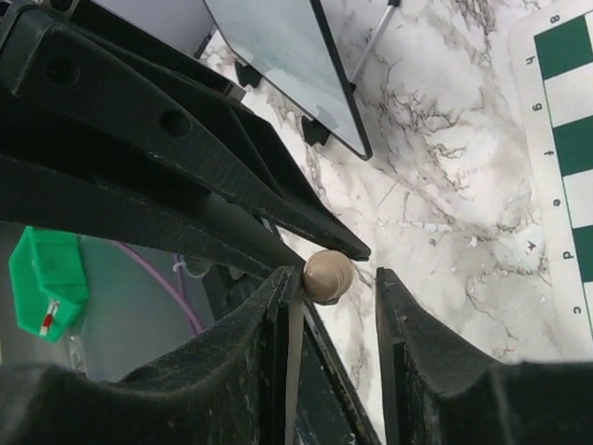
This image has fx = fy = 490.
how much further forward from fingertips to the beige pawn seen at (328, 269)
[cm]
0.9

